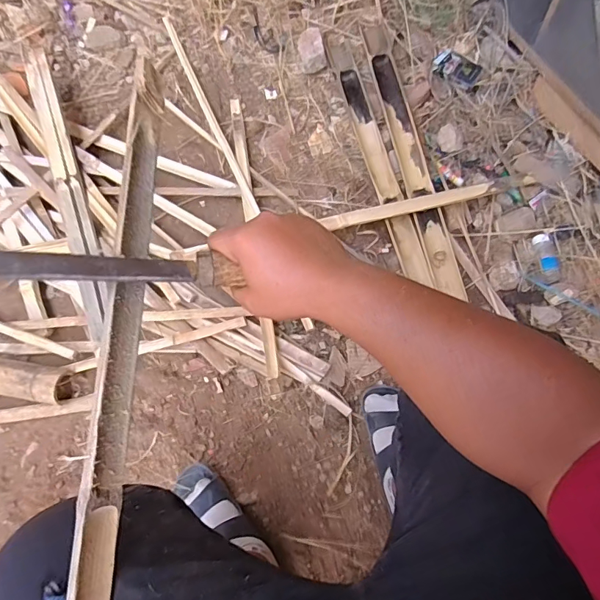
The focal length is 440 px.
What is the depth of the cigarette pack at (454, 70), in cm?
99.3
